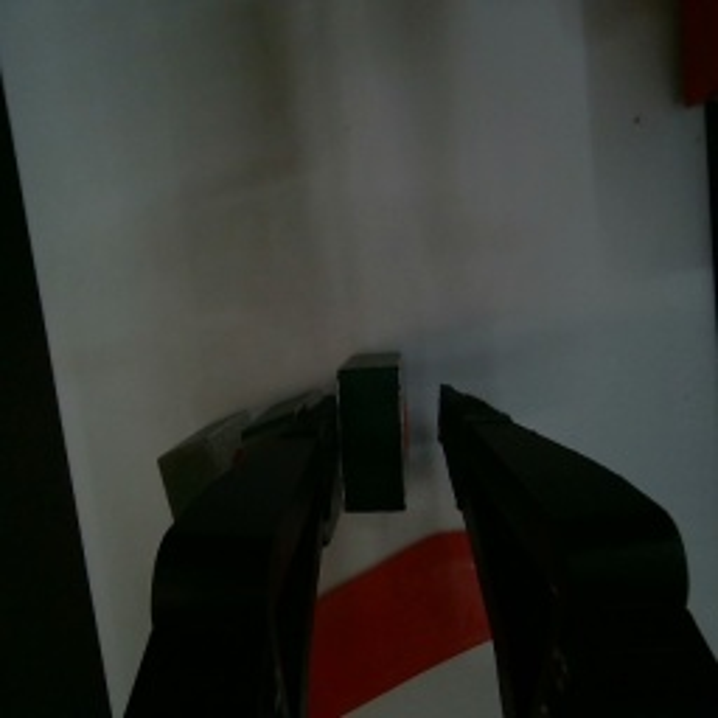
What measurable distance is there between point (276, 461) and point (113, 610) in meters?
0.15

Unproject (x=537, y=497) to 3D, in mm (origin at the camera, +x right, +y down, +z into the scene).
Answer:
(33, 19, 81)

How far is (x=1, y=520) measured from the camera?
20.1 cm

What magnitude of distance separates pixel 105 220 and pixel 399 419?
0.456ft

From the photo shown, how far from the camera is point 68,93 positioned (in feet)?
0.59

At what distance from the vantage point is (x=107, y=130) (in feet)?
0.59

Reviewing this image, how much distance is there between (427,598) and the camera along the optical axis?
0.18 meters

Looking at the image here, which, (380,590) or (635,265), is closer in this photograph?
(635,265)

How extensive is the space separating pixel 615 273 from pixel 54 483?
246mm

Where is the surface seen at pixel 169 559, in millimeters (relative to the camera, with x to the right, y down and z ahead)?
(-31, 24, 71)

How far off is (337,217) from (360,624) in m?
0.13

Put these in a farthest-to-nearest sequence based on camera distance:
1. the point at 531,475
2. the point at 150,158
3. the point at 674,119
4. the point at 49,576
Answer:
the point at 49,576 → the point at 150,158 → the point at 674,119 → the point at 531,475

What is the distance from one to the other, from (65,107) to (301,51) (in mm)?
100

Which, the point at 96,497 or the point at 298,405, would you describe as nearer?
the point at 298,405

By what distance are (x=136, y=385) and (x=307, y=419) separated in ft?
0.35

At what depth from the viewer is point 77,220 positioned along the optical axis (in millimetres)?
183

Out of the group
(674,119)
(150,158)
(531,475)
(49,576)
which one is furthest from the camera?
(49,576)

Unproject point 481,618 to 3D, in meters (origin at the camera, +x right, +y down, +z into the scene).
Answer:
(0.050, 0.080, 0.181)

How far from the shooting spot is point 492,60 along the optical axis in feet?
0.53

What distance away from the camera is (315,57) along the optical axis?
0.17m

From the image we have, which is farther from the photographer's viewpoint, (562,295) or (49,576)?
(49,576)

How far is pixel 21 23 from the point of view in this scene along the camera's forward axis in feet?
0.58

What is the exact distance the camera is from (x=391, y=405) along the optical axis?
0.14m
